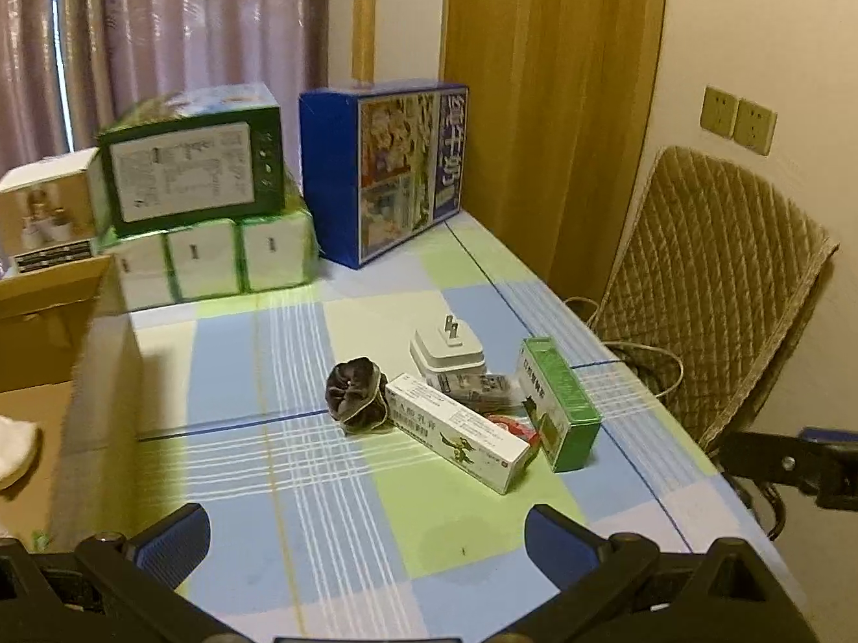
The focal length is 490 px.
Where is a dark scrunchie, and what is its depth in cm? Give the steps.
Position in the image: (355, 394)
Endpoints: (354, 359), (359, 433)
Size in the image = sqrt((359 - 354)**2 + (433 - 359)**2) = 74 px
Actual size ~ 6.3 cm
Depth = focal length * actual size / size in the image = 490 * 6.3 / 74 = 41.7 cm
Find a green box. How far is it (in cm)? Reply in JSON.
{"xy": [560, 404], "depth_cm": 36.0}
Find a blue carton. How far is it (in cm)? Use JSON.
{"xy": [388, 168], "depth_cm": 57.5}
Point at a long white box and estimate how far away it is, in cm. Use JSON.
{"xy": [460, 441], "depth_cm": 36.9}
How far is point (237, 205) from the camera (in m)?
0.50
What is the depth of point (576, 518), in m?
0.34
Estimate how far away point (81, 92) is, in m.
1.04
